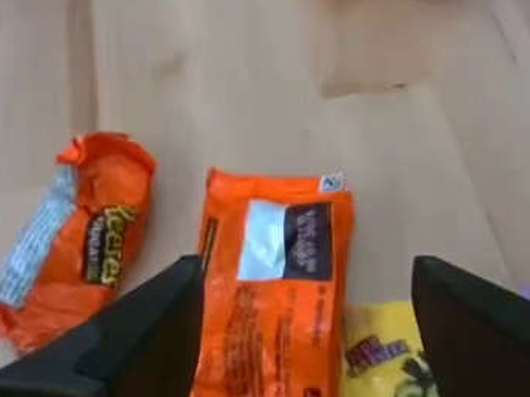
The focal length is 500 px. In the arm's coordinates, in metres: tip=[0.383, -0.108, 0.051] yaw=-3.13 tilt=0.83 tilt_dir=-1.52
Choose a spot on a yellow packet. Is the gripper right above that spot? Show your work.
Yellow packet: at (407, 393)
Spot straight below the gripper: (307, 316)
Gap right in the picture ≈ 0.027 m
Gap up in the picture ≈ -0.020 m
Picture right, in the arm's axes = (cos(yaw), sin(yaw)) = (cos(-3.13), sin(-3.13)) = (-1.000, -0.012)
Picture up, in the arm's axes = (-sin(yaw), cos(yaw)) = (0.012, -1.000)
Move = gap right * picture right + gap up * picture up = 0.027 * (-1.000, -0.012) + (-0.020) * (0.012, -1.000) = (-0.027, 0.020) m
New position = tip + move = (0.383, -0.108) + (-0.027, 0.020) = (0.356, -0.088) m
Length of the move = sqrt((-0.027)^2 + 0.020^2) = 0.034 m
Lined up (within 0.02 m)? 0.034 >= 0.02, so no
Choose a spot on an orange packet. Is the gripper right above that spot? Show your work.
Orange packet: at (268, 310)
Spot straight below the gripper: (307, 316)
Gap right in the picture ≈ -0.011 m
Gap up in the picture ≈ 0.002 m
Picture right, in the arm's axes = (cos(yaw), sin(yaw)) = (cos(-3.13), sin(-3.13)) = (-1.000, -0.012)
Picture up, in the arm's axes = (-sin(yaw), cos(yaw)) = (0.012, -1.000)
Move = gap right * picture right + gap up * picture up = -0.011 * (-1.000, -0.012) + 0.002 * (0.012, -1.000) = (0.011, -0.002) m
New position = tip + move = (0.383, -0.108) + (0.011, -0.002) = (0.394, -0.110) m
Length of the move = sqrt(0.011^2 + (-0.002)^2) = 0.011 m
Lined up (within 0.02 m)? 0.011 < 0.02, so yes
